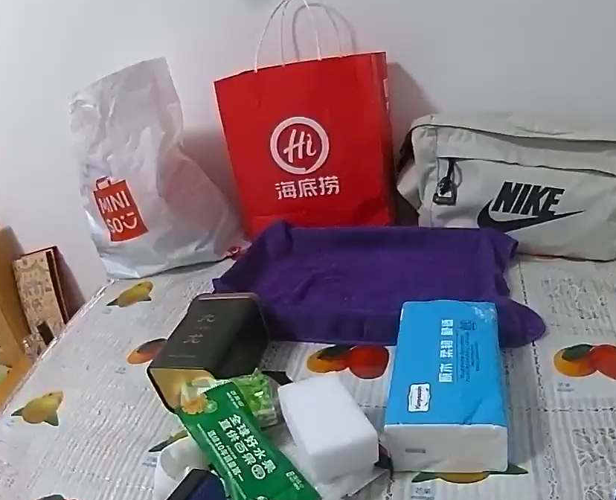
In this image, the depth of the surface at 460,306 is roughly 0.39 m.
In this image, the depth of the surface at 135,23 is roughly 0.73 m.
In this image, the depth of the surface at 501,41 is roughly 0.62 m.
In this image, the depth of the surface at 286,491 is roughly 0.28 m.
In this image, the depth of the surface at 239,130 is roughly 0.66 m.
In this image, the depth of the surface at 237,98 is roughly 0.64 m.
